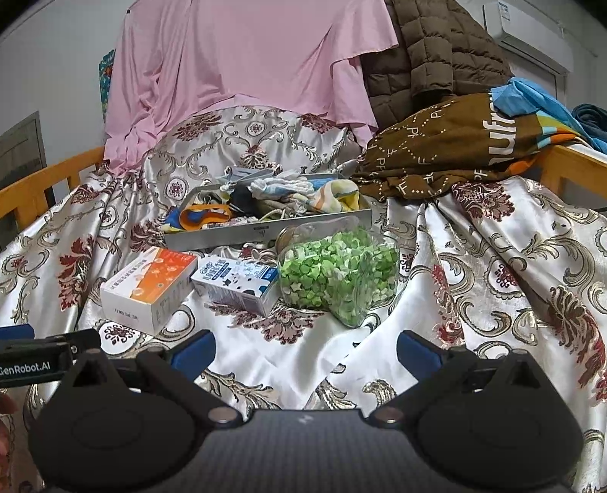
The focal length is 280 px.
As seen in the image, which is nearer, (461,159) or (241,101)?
(461,159)

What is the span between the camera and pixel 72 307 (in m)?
0.246

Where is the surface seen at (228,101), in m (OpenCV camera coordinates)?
(-0.257, -0.505, 0.863)

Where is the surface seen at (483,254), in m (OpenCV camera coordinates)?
(0.248, 0.007, 0.336)

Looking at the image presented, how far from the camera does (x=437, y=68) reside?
1.975 ft

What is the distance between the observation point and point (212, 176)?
2.233 ft

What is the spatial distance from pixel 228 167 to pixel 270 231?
1.143 feet

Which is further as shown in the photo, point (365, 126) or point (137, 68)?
point (137, 68)

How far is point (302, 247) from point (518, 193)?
33.7 cm

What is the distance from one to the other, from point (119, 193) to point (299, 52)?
3.009 feet

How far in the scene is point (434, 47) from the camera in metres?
0.595

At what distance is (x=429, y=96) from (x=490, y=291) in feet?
2.033

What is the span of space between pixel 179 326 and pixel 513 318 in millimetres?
362

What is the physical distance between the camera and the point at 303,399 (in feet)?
0.704

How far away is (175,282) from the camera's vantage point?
306 millimetres

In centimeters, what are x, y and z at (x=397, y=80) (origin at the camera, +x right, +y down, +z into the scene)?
(30.5, -54.9, 77.9)

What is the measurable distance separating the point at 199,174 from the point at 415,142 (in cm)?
51.5

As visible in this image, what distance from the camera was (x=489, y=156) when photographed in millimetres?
416

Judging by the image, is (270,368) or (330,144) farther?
(330,144)

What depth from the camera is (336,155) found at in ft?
2.483

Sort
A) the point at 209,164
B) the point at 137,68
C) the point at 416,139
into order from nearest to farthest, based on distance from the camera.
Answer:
1. the point at 416,139
2. the point at 209,164
3. the point at 137,68

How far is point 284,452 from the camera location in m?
0.042

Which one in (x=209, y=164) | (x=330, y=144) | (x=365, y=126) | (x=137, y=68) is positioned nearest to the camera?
(x=209, y=164)
